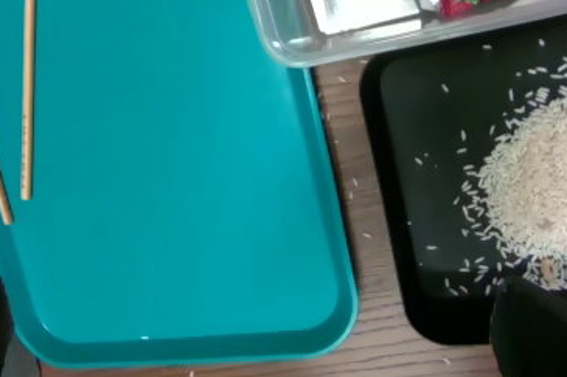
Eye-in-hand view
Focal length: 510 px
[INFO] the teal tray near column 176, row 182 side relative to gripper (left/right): Left.
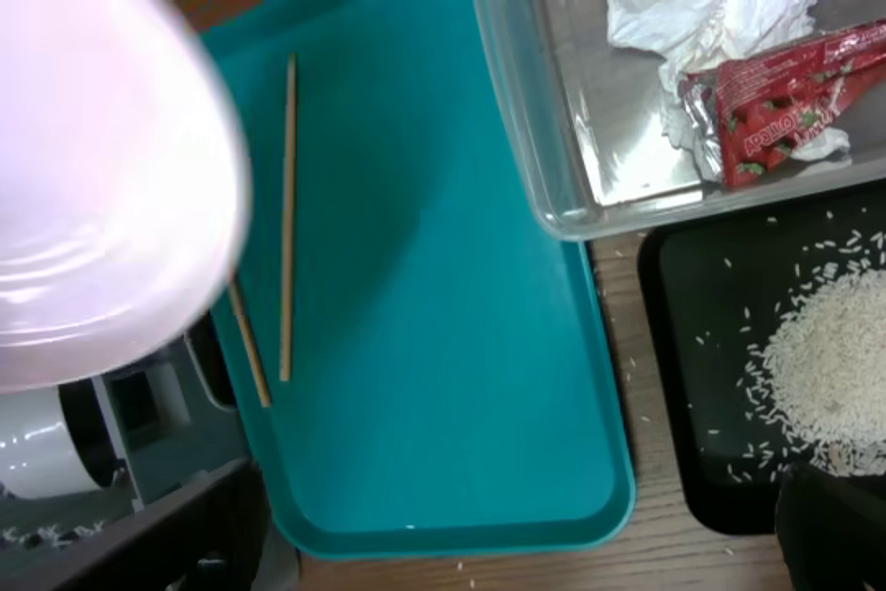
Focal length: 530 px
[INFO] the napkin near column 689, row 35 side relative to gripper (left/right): Right.
